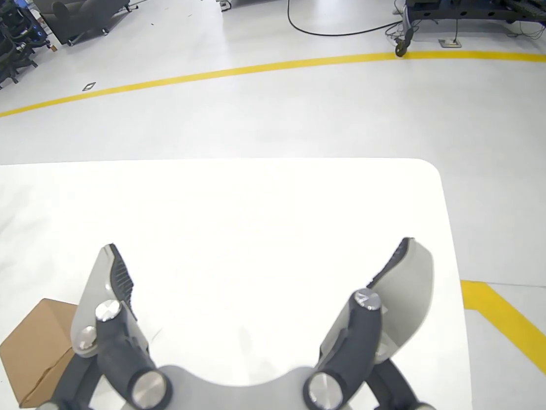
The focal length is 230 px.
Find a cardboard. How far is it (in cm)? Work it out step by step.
Pixel: (36, 353)
Endpoints: (14, 393), (61, 302)
Apparent size = sqrt((61 - 14)**2 + (393 - 302)**2) = 102 px
Actual size ~ 10.3 cm
Distance from the camera = focal length * actual size / apparent size = 230 * 10.3 / 102 = 23.2 cm
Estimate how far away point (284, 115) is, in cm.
137.7
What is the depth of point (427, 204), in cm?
29.8
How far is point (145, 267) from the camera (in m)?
0.353
